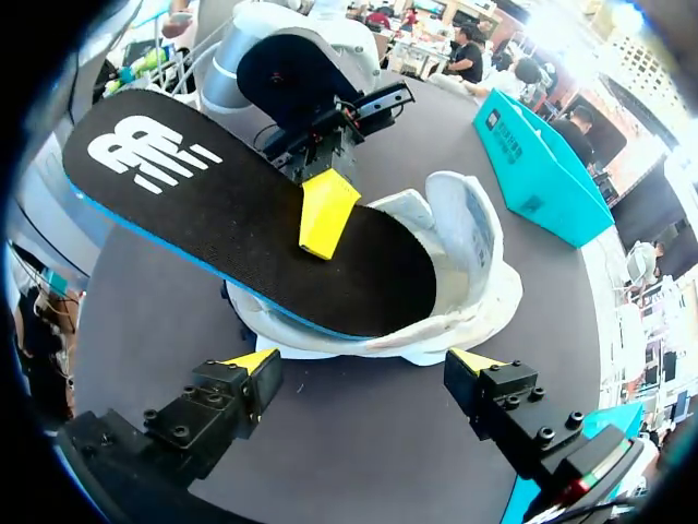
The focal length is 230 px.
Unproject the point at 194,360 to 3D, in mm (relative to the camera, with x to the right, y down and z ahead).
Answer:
(-163, 88, 162)

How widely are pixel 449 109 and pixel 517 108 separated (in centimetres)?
20.3

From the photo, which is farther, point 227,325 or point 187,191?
point 227,325

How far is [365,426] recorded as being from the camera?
177 millimetres

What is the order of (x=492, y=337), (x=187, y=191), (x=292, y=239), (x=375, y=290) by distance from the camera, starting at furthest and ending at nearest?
(x=492, y=337)
(x=375, y=290)
(x=292, y=239)
(x=187, y=191)

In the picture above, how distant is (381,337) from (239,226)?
0.089 m

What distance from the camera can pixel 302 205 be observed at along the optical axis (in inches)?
4.28

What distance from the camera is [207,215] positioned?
67mm

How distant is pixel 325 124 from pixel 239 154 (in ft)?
0.222

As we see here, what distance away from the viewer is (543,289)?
0.989 feet

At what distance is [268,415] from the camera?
0.162m

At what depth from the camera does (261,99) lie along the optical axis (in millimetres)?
121

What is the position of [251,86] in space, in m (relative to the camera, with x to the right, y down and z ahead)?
(-0.080, -0.128, 0.109)

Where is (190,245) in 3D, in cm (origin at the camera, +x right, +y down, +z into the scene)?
(-5.8, -0.8, 6.0)

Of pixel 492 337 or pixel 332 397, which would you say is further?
pixel 492 337

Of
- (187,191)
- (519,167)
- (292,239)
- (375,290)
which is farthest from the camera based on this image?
(519,167)

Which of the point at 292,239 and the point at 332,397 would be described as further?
the point at 332,397

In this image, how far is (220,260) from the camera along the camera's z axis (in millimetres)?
70

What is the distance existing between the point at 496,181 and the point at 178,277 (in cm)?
54.9

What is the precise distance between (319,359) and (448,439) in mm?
164

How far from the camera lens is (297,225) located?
10.4cm

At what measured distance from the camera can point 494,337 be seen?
244mm
